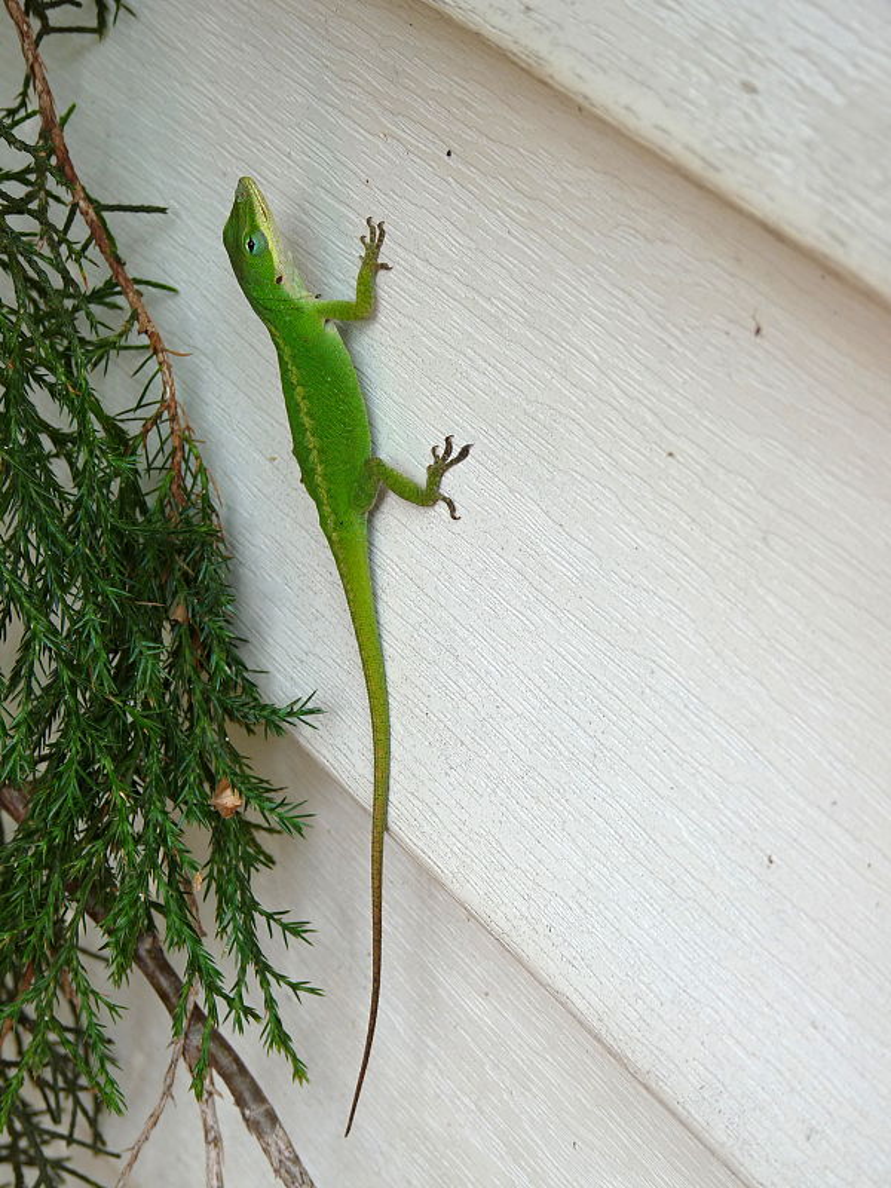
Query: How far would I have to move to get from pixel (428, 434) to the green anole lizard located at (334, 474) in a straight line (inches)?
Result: about 0.8in
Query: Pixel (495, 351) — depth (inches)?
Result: about 10.6in
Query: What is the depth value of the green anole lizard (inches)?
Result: about 11.7in
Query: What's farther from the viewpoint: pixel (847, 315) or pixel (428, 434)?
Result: pixel (428, 434)
